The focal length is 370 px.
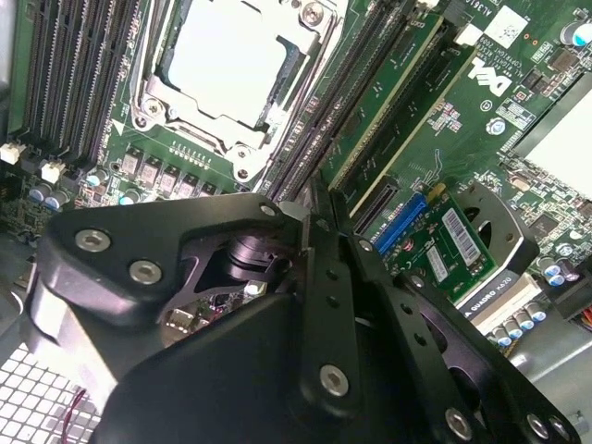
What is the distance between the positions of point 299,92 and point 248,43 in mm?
30

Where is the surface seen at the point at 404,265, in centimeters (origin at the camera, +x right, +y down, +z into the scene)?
(5.3, 2.2, 17.7)

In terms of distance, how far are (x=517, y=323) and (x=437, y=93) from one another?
0.17 metres

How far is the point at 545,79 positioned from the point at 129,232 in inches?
6.93

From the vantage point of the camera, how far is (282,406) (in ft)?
0.21

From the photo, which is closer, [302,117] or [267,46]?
[267,46]

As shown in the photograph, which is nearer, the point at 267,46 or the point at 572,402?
the point at 267,46

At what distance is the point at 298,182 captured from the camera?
19.3cm

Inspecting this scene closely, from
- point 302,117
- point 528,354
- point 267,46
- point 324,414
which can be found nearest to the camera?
point 324,414

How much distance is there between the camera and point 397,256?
0.19 meters

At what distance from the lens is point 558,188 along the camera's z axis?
0.607 ft

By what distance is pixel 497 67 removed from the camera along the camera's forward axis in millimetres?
157

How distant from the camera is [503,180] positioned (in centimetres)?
18.5

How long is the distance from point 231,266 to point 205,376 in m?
0.05

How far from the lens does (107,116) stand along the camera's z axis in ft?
0.59

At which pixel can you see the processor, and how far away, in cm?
(230, 66), 15.8 cm

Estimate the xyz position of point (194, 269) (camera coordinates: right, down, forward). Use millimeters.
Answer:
(-27, 14, 99)

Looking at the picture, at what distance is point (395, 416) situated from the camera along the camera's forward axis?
72 mm
